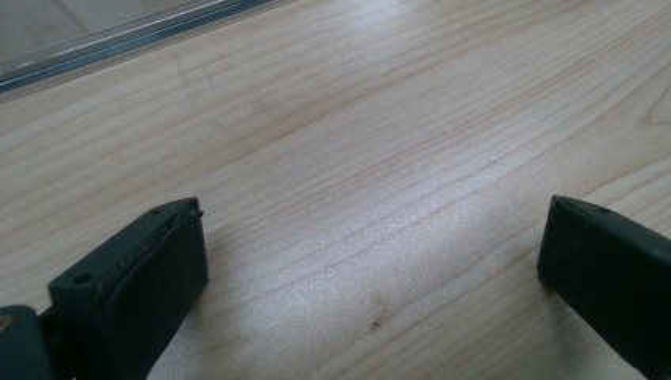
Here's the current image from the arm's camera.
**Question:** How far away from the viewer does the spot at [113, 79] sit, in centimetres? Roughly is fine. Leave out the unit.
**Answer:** 13

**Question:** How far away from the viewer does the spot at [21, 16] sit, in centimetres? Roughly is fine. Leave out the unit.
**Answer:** 15

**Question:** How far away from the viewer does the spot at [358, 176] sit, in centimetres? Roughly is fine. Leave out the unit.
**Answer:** 11

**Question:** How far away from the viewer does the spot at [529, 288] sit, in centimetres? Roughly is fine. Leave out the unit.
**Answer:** 9

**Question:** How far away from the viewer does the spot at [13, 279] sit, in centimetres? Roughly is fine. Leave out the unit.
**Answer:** 10

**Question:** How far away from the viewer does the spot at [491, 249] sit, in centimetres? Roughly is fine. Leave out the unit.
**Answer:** 10

